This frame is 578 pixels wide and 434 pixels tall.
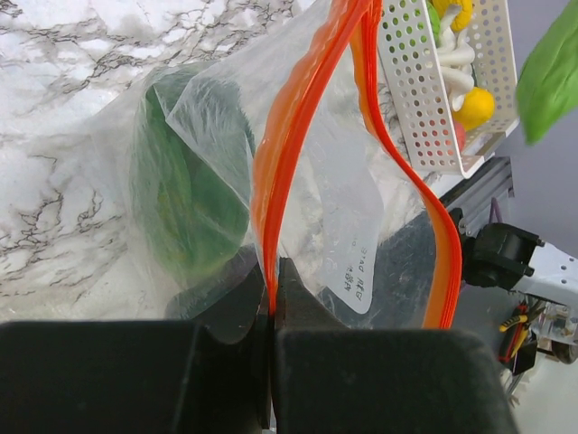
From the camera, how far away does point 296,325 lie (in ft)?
0.255

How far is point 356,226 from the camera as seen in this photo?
475mm

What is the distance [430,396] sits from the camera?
30 mm

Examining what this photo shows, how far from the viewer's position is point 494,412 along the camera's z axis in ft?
0.097

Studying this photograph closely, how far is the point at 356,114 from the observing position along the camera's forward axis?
1.483 feet

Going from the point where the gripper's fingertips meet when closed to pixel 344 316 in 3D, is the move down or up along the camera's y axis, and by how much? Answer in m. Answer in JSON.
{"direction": "down", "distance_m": 0.108}

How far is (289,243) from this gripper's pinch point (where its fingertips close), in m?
0.265

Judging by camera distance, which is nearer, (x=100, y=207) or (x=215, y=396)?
(x=215, y=396)

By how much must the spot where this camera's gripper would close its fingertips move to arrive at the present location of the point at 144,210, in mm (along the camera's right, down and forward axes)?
(-118, -28, 148)

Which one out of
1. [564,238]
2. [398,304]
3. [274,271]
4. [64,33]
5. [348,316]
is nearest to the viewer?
[274,271]

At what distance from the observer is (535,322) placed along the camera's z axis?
87.4 centimetres

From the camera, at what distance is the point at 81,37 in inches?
10.64

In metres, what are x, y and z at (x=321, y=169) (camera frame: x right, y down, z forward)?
(0.037, -0.063, 0.430)

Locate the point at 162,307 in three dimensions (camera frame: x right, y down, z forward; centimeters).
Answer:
(-12.0, 8.0, 32.7)

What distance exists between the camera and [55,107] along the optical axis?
265 millimetres

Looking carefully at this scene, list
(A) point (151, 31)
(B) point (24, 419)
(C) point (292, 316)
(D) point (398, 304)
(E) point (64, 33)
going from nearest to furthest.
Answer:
1. (B) point (24, 419)
2. (C) point (292, 316)
3. (E) point (64, 33)
4. (A) point (151, 31)
5. (D) point (398, 304)

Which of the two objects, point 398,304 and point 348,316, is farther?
point 398,304

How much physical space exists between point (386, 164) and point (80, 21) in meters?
0.384

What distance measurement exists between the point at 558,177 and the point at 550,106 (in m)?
0.604

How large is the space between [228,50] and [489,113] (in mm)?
408

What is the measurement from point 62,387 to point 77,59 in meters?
0.313

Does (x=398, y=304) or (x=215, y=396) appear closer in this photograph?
(x=215, y=396)

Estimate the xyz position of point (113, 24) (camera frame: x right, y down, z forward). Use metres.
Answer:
(-0.144, -0.158, 0.282)

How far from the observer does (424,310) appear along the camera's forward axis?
1.923 feet

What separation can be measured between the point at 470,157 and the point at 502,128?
0.099 m

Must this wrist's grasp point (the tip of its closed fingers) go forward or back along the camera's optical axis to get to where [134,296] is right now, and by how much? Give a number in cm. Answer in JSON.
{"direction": "forward", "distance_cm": 16.4}

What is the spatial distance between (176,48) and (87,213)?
16.4 centimetres
